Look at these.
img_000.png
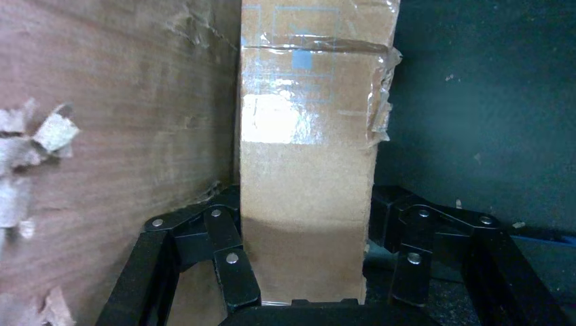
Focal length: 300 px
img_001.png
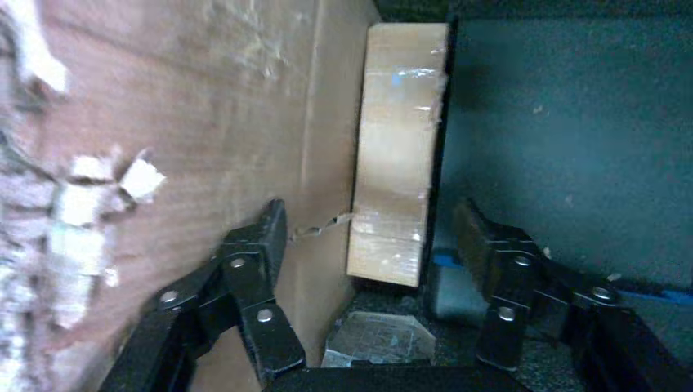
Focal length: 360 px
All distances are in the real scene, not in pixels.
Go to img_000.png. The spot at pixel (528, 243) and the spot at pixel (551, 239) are 1.3 centimeters apart.
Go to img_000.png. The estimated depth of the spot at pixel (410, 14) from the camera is 18.9 centimeters.
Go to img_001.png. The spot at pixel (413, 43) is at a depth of 21.0 centimeters.
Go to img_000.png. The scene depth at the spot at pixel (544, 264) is 19.6 centimeters.
